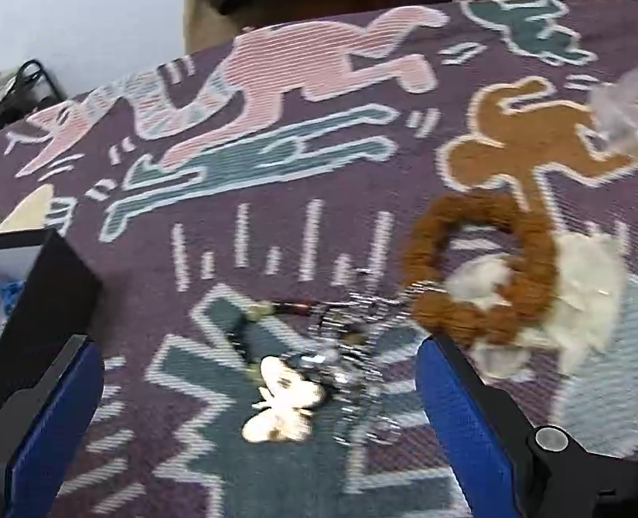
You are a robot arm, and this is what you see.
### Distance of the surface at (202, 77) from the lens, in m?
0.425 m

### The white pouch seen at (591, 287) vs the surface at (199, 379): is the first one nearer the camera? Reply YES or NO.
YES

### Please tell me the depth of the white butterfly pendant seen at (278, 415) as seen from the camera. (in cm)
21.3 cm

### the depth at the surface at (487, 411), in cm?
8.7 cm

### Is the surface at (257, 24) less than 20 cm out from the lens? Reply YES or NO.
NO

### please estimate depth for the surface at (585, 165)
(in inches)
10.5 in

